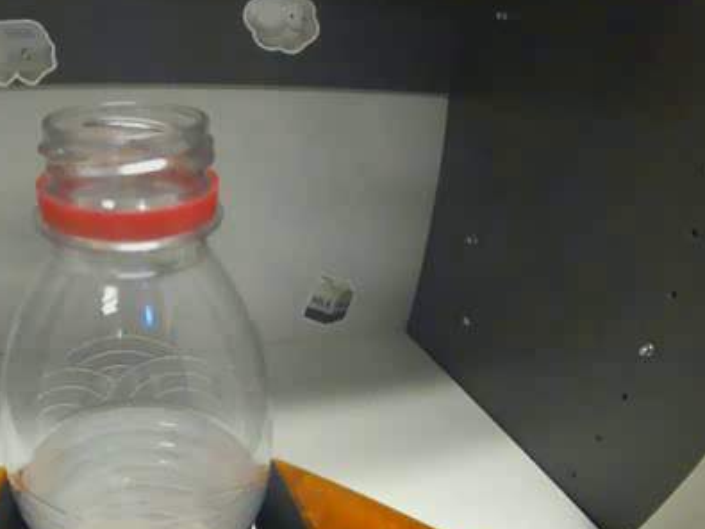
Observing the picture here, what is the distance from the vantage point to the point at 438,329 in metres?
0.42

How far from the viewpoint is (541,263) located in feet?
1.04

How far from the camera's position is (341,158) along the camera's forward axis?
368 mm

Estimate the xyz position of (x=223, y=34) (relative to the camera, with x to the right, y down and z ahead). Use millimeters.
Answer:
(-68, -152, 303)

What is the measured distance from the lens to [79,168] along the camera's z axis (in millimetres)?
76

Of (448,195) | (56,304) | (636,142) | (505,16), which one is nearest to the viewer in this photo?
(56,304)

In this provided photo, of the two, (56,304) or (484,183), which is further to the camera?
(484,183)

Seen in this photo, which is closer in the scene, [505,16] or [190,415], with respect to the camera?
[190,415]

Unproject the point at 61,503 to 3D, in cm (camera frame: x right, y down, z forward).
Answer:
(-5.2, 5.6, 9.4)

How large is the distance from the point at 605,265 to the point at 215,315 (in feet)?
0.76

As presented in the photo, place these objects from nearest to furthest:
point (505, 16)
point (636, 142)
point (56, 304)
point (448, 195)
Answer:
point (56, 304), point (636, 142), point (505, 16), point (448, 195)

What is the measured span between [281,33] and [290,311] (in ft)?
0.70

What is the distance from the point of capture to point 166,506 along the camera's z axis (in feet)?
0.33

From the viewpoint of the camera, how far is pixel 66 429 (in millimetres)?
90

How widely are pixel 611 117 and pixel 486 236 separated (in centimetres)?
13.1

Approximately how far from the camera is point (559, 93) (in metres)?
0.29

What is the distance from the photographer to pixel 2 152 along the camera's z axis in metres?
0.28

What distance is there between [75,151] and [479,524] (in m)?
0.30

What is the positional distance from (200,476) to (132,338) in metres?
0.04

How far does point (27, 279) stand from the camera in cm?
31.8

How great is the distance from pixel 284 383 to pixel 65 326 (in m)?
0.31

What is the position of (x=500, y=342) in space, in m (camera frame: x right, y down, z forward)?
(0.097, 0.056, 0.353)

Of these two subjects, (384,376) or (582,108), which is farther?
(384,376)
